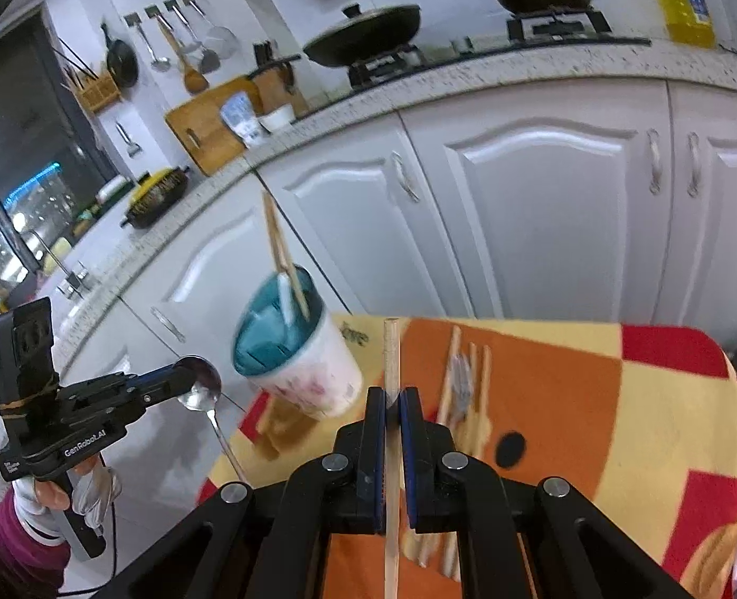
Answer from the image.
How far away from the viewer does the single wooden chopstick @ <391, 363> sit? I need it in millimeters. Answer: 131 millimeters.
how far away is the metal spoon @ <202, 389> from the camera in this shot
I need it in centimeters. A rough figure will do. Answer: 21 centimeters.
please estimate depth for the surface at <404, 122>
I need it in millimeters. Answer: 505 millimeters.
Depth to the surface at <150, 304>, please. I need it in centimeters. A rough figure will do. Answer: 60 centimeters.
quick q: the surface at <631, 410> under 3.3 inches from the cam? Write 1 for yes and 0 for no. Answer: 0
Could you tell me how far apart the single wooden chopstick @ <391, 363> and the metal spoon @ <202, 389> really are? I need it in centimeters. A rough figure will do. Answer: 16 centimeters.
